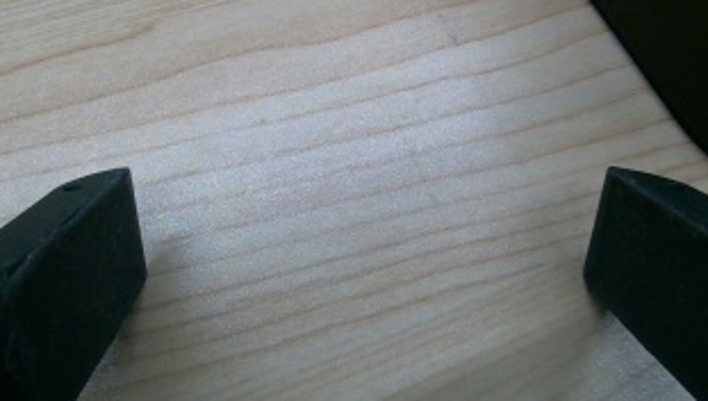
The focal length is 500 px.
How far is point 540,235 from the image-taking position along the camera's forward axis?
10.4cm

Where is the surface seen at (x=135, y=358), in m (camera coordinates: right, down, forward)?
(-0.041, 0.029, 0.089)

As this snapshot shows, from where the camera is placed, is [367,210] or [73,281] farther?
[367,210]

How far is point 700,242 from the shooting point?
2.67 inches

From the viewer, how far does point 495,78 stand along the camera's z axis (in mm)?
119

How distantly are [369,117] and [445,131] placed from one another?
0.017 metres

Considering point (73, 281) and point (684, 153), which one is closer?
point (73, 281)

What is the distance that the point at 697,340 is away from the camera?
70 mm

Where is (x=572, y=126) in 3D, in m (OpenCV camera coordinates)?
(0.049, -0.017, 0.115)

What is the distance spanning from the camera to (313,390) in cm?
8.9

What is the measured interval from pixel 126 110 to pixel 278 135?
1.41 inches

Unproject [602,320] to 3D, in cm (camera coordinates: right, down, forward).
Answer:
(4.8, 2.3, 9.7)

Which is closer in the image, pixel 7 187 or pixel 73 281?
pixel 73 281

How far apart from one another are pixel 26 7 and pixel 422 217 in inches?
4.40

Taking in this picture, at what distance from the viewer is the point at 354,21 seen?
124 mm

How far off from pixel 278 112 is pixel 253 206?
0.92 inches

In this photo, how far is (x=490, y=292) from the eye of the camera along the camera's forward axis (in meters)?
0.098

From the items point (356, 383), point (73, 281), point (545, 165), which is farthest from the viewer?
point (545, 165)

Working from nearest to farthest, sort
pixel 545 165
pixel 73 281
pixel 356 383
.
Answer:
pixel 73 281 → pixel 356 383 → pixel 545 165

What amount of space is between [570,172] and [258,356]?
7.6cm

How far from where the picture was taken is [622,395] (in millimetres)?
92

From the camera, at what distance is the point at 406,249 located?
101 mm

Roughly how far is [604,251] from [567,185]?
0.083 feet
